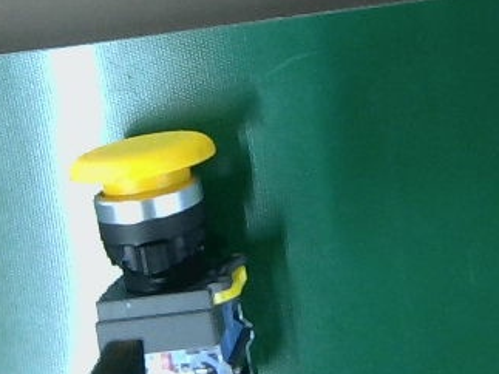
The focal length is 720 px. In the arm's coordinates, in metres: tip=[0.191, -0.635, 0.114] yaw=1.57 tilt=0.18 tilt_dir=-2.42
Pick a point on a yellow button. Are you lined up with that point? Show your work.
Yellow button: at (155, 163)
Going straight down, the gripper lands at: (368, 295)
Gap right in the picture ≈ -0.055 m
Gap up in the picture ≈ 0.041 m
Picture right, in the arm's axes = (cos(yaw), sin(yaw)) = (cos(1.57), sin(1.57)) = (0.001, 1.000)
Picture up, in the arm's axes = (-sin(yaw), cos(yaw)) = (-1.000, 0.001)
Move = gap right × picture right + gap up × picture up = -0.055 × (0.001, 1.000) + 0.041 × (-1.000, 0.001) = (-0.041, -0.055) m
Goal = tip + move = (0.191, -0.635) + (-0.041, -0.055) = (0.150, -0.690) m
Distance to move = √((-0.041)² + (-0.055)²) = 0.069 m
Lined up (within 0.02 m)? 0.069 ≥ 0.02, so no
